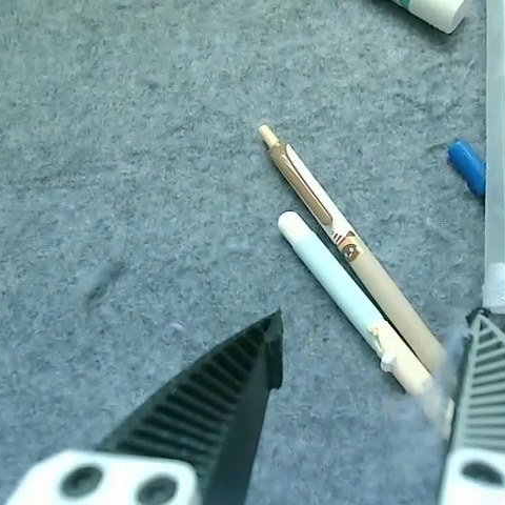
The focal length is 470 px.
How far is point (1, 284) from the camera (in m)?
0.24
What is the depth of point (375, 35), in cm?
22.8
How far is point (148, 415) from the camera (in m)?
0.09
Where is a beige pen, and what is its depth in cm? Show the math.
Pixel: (364, 263)
Endpoints: (262, 125), (438, 364)
Size in pixels = sqrt((438 - 262)^2 + (364 - 125)^2) = 297 px
Physical size: about 13.2 cm
Distance = focal length * physical size / size in pixels = 470 * 13.2 / 297 = 20.9 cm
